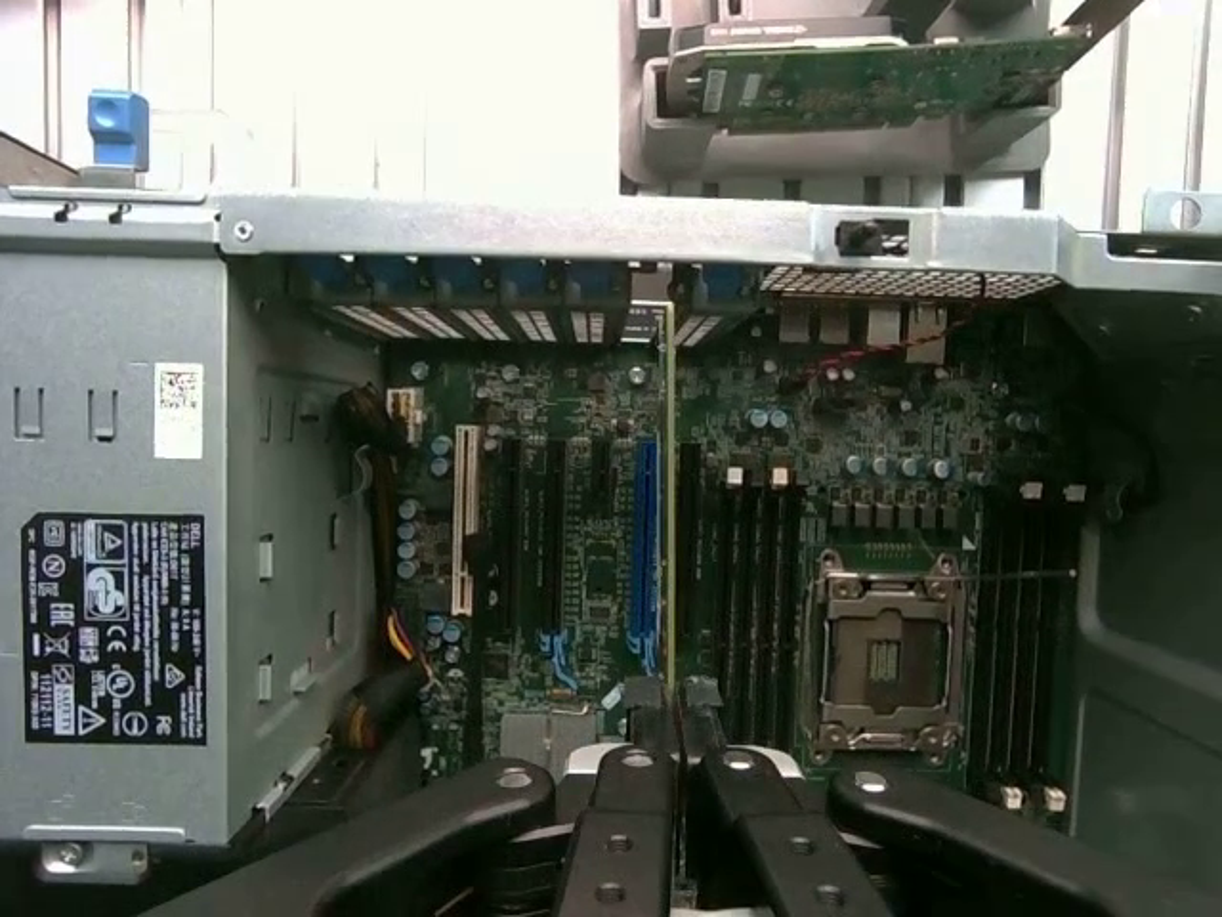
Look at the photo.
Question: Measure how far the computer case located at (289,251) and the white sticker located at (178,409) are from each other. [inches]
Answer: 2.1 inches

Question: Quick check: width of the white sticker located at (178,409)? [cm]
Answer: 1.3 centimetres

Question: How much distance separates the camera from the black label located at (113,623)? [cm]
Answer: 20.4 centimetres

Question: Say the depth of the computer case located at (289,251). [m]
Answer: 0.196 metres

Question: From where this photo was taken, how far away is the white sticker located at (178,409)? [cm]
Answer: 20.2 centimetres

